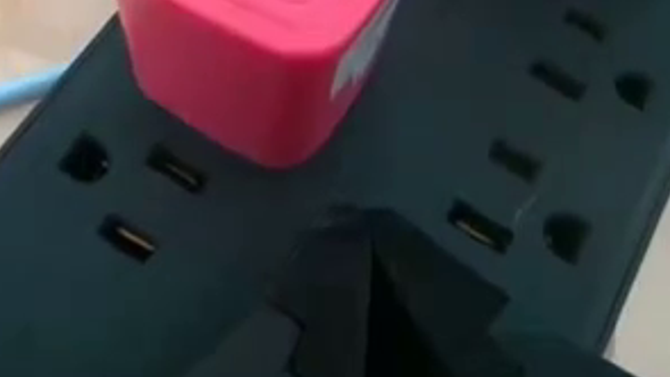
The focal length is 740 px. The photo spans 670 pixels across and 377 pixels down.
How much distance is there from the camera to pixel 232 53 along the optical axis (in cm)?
9.6

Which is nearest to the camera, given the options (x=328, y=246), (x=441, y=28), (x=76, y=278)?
(x=328, y=246)

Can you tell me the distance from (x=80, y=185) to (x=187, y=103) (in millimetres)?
22

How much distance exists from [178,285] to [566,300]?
63 mm

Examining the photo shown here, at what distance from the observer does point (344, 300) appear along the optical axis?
0.247 feet

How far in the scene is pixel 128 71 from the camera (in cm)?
12.5

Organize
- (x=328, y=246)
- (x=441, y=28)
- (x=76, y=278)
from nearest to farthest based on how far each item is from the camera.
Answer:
(x=328, y=246) → (x=76, y=278) → (x=441, y=28)

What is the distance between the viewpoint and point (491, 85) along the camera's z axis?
0.134 m

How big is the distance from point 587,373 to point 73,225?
8.3cm

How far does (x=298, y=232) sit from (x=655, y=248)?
7.4 cm

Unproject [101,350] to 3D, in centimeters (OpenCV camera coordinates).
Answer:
(-3.6, 2.4, 11.2)

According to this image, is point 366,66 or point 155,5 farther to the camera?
point 366,66

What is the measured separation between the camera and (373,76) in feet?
0.431

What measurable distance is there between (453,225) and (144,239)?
52 millimetres

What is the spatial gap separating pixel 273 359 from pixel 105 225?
2.54 inches

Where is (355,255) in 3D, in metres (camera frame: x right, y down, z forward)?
(0.002, 0.008, 0.088)

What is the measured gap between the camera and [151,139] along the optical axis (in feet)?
0.402

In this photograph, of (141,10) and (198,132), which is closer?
(141,10)

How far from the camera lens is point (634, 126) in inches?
5.39

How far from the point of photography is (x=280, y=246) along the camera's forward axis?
0.121m

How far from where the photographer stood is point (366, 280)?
82 mm

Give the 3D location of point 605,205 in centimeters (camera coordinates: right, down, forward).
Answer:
(4.7, 0.3, 13.1)

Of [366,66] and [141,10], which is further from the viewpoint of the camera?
[366,66]
